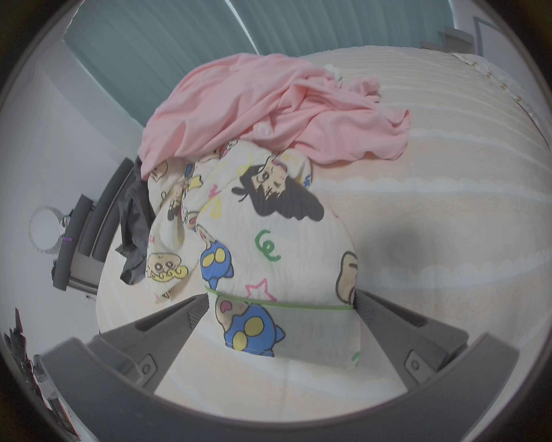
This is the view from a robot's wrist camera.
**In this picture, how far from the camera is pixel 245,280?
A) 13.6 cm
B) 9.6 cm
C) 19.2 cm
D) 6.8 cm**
B) 9.6 cm

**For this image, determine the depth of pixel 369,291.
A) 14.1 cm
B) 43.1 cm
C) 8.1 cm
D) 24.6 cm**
C) 8.1 cm

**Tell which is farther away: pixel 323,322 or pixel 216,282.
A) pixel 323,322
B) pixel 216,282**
B) pixel 216,282

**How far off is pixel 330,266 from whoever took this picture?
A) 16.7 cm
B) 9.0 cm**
B) 9.0 cm

